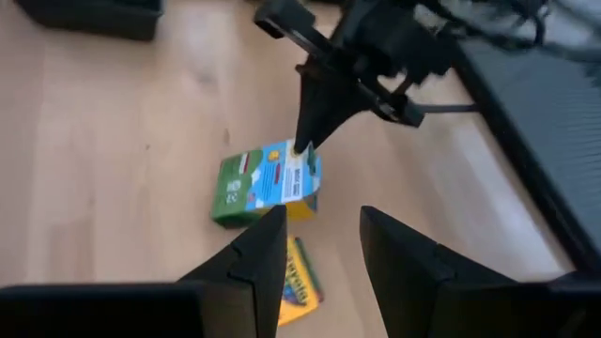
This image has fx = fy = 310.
(1) Do we move right or left to line up with the yellow-green crayon box @ column 269, row 176? Use a full sentence.
Solution: Relative to the end effector, the yellow-green crayon box @ column 269, row 176 falls on the left.
(2) How far ahead, along the approach direction, is the yellow-green crayon box @ column 269, row 176 from the gripper fingers? Use a full sentence.
Solution: Counting only the direction the gripper points, the yellow-green crayon box @ column 269, row 176 is ahead of the jaw tips by 17.0 centimeters.
